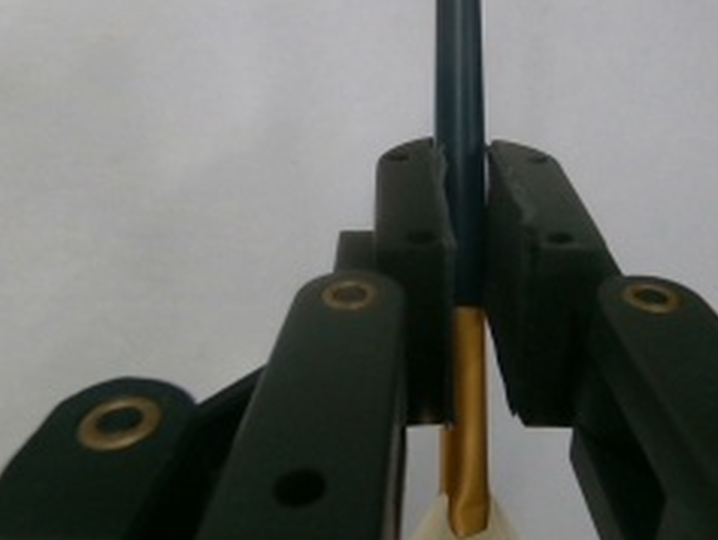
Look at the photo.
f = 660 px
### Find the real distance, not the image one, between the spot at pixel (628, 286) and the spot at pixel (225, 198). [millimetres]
123mm

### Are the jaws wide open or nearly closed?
nearly closed

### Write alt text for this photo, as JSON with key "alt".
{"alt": "A black gripper with a dark blue-handled brush between its jaws, against a plain pale background"}

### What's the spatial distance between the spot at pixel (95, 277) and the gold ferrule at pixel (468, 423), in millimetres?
111mm

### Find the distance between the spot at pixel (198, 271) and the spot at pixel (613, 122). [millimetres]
130mm

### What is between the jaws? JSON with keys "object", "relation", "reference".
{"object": "brush", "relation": "between", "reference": "gripper jaws"}

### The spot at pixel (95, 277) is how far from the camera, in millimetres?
170mm

